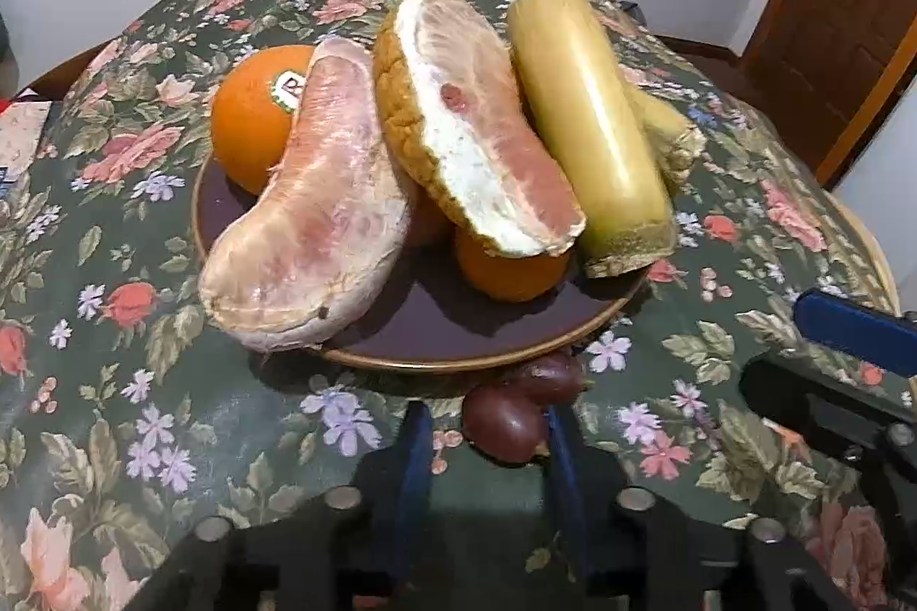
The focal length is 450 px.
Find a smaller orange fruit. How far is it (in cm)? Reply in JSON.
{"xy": [505, 278], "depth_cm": 13.2}
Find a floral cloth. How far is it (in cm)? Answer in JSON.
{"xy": [159, 418], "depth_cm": 10.5}
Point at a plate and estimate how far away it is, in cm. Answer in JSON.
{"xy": [428, 321], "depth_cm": 13.9}
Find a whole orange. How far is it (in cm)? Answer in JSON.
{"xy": [256, 99], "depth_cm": 12.0}
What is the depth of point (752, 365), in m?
0.101
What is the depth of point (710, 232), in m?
0.193
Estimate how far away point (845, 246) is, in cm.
23.6
